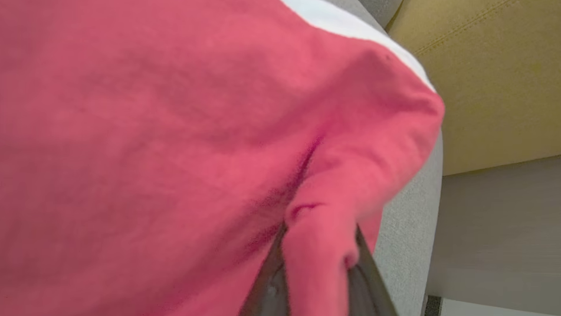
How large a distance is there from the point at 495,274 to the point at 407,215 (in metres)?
0.323

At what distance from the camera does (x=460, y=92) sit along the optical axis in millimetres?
376

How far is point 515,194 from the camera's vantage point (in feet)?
1.459

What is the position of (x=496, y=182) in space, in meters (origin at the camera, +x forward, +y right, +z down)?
(0.484, 0.394, 0.044)

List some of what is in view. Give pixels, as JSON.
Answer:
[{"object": "garment", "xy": [143, 149]}]

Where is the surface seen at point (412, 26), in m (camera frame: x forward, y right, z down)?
(0.416, 0.192, -0.193)

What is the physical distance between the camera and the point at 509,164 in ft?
1.549

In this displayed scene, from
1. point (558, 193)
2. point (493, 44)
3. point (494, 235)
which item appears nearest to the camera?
point (493, 44)

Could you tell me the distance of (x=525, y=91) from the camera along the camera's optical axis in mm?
332

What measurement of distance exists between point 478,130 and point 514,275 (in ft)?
0.767

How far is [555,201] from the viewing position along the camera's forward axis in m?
0.390

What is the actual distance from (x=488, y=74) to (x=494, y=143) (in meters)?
0.132

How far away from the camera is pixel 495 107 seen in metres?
0.368

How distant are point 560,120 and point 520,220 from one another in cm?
17.4

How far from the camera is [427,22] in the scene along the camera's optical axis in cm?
38.9

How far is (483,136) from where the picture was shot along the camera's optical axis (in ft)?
1.364

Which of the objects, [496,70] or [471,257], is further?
[471,257]
